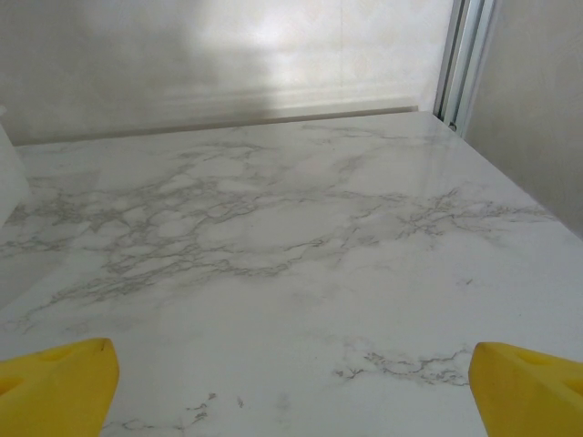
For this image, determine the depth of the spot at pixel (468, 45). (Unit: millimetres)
429 mm

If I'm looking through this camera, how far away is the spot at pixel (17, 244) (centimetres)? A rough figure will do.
28 cm

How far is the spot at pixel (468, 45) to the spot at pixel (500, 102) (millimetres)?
84 mm

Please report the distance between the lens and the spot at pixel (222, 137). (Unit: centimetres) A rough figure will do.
43 cm

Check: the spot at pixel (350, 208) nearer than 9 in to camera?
no

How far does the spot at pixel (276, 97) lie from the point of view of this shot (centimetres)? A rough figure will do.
47 cm

